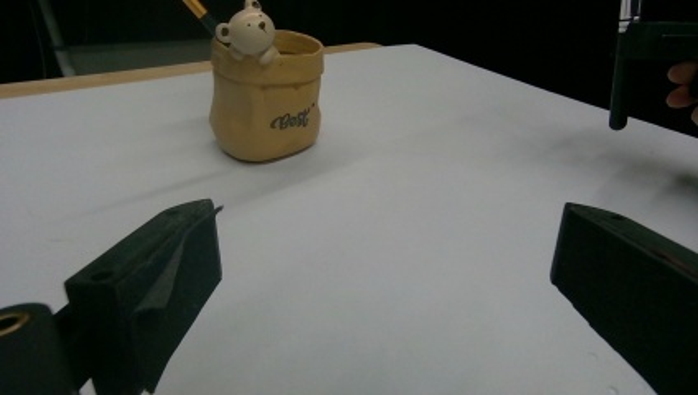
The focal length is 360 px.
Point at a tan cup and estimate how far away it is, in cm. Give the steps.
Pixel: (265, 106)
Opposite edges: (214, 93), (317, 97)
Size in pixels = √((317 − 214)² + (97 − 93)²) = 103 px
True size ≈ 7.3 cm
Distance from the camera = focal length × true size / size in pixels = 360 × 7.3 / 103 = 25.5 cm
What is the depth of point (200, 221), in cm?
8.1
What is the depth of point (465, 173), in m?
0.29
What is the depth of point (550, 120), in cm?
41.0
